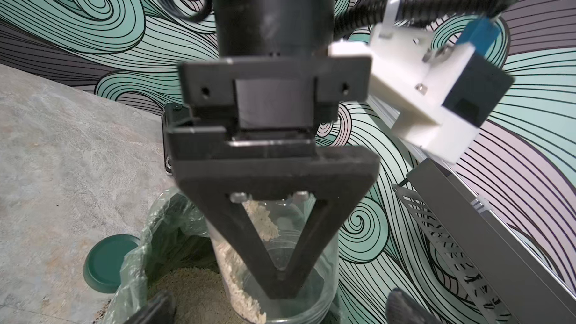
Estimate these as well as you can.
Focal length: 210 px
With respect to the gripper, is the lid seen at [105, 255] located on the left or on the right?
The lid seen at [105, 255]? left.
How far forward is the lid seen at [105, 255], measured from the fingertips along where the gripper points?
Close to 18.5 centimeters.
